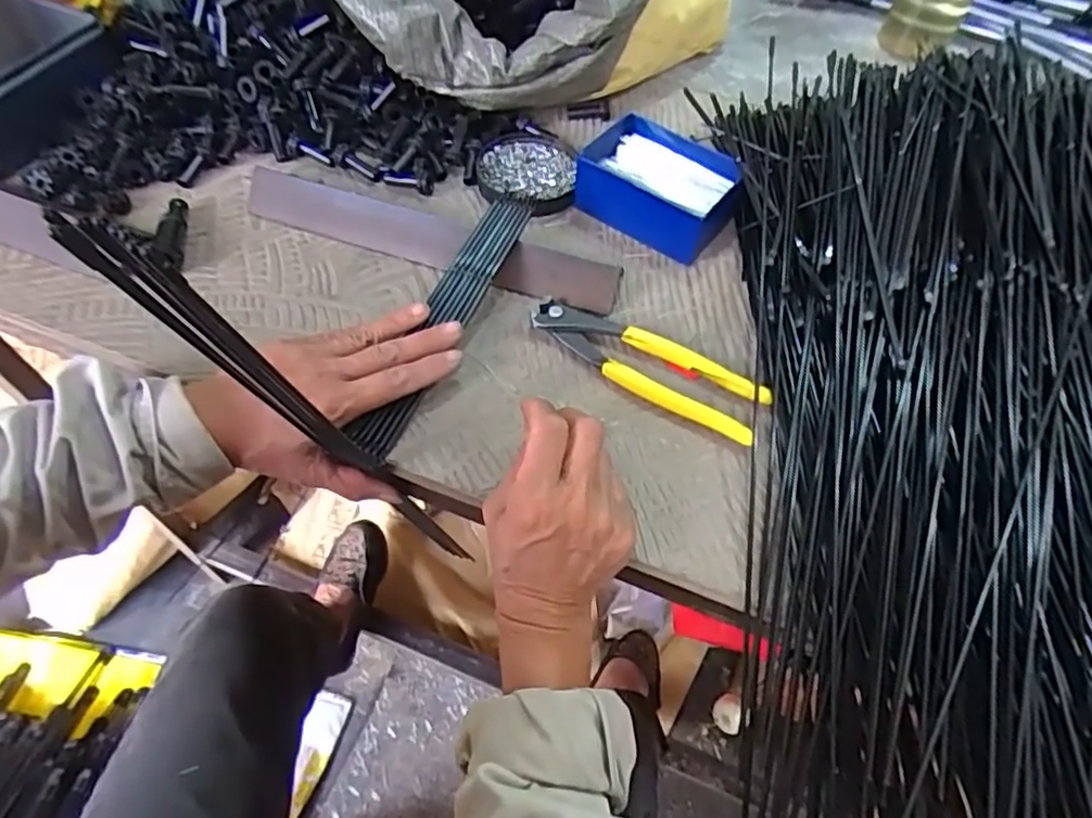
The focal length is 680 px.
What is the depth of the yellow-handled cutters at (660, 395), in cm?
43.9
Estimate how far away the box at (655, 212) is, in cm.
51.4
